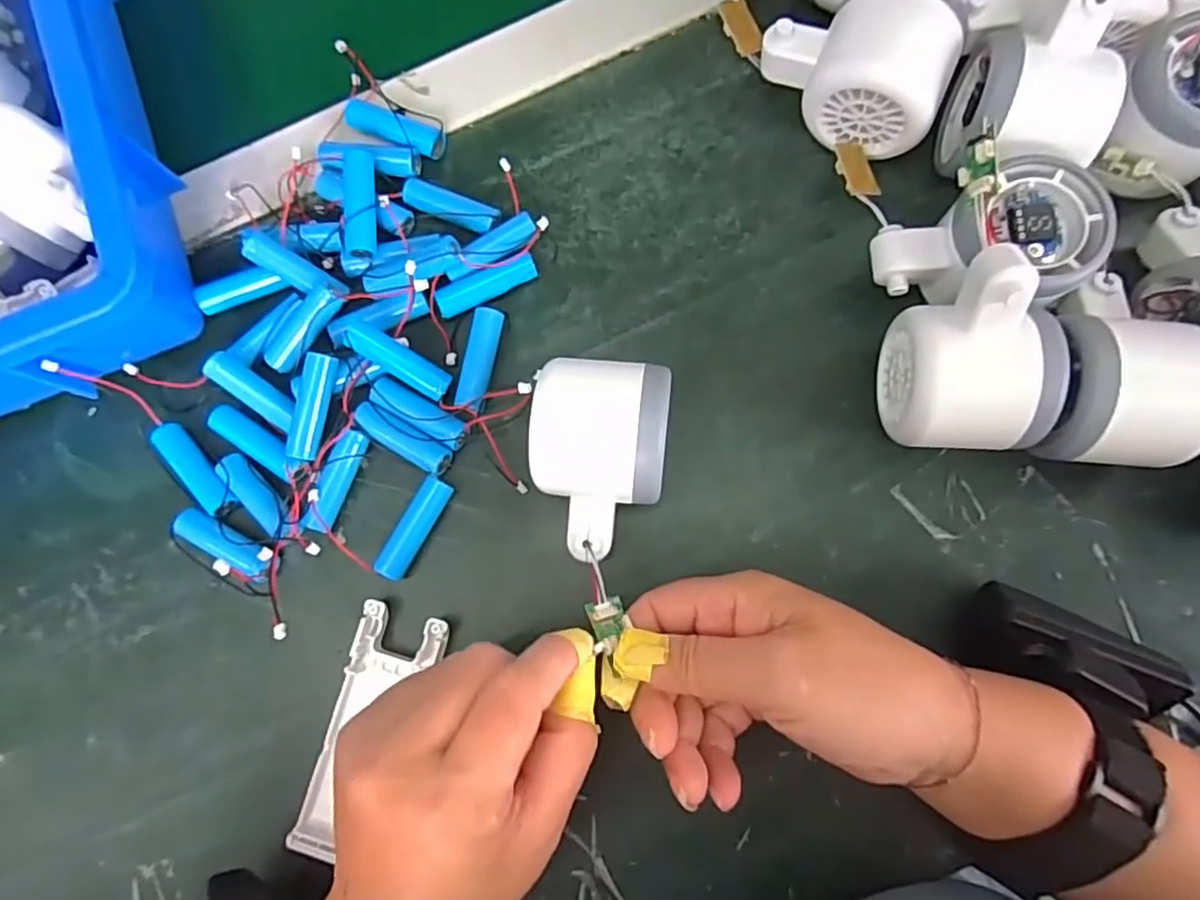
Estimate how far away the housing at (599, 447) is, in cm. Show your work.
Edge pixels: (599, 359), (599, 559)
Actual size ~ 8.6 cm
Size in the image = 559 - 359 = 200 px
Focal length ~ 650 px
Distance = focal length * actual size / size in the image = 650 * 8.6 / 200 = 27.9 cm
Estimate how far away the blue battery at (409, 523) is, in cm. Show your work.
Edge pixels: (443, 480), (384, 577)
Actual size ~ 5.2 cm
Size in the image = sqrt((443 - 384)**2 + (577 - 480)**2) = 114 px
Distance = focal length * actual size / size in the image = 650 * 5.2 / 114 = 29.6 cm
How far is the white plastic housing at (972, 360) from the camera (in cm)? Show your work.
Edge pixels: (991, 245), (990, 450)
Actual size ~ 8.4 cm
Size in the image = sqrt((991 - 990)**2 + (450 - 245)**2) = 205 px
Distance = focal length * actual size / size in the image = 650 * 8.4 / 205 = 26.6 cm
